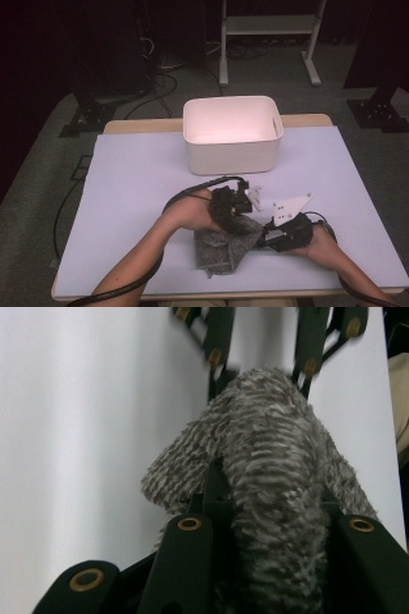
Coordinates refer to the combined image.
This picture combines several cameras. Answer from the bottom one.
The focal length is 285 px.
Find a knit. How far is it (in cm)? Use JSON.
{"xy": [269, 465], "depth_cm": 7.3}
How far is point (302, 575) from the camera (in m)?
0.065
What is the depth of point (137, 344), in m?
0.195
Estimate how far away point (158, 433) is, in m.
0.190
